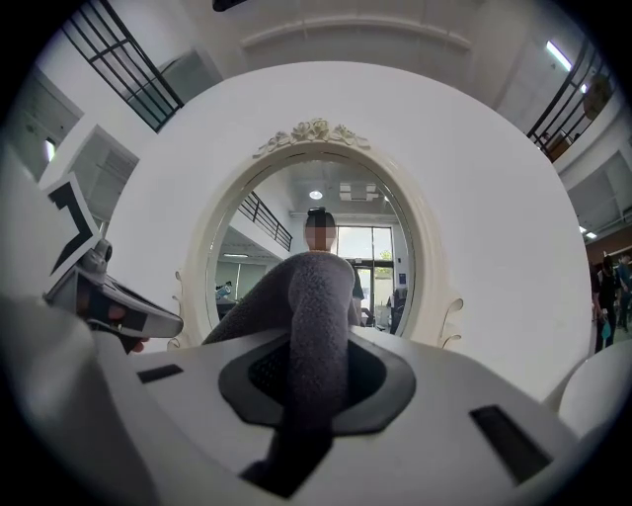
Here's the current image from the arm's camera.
Q: Looking at this photo, what's the depth of the point at (411, 355) in cm? Digits only.
A: 6.0
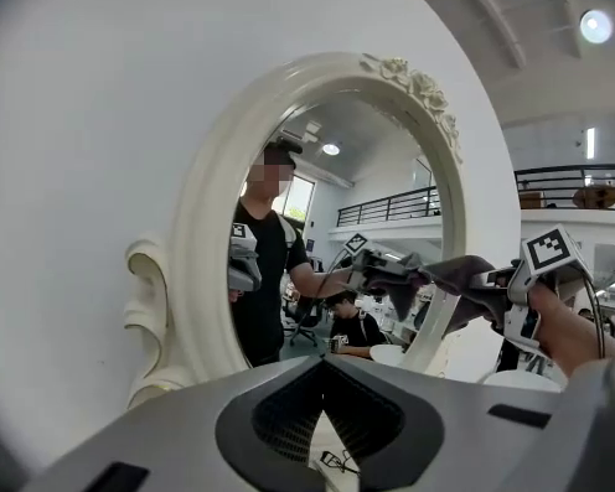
Q: Looking at this photo, what's the depth of the point at (233, 366) in cm? Digits only.
A: 15.7
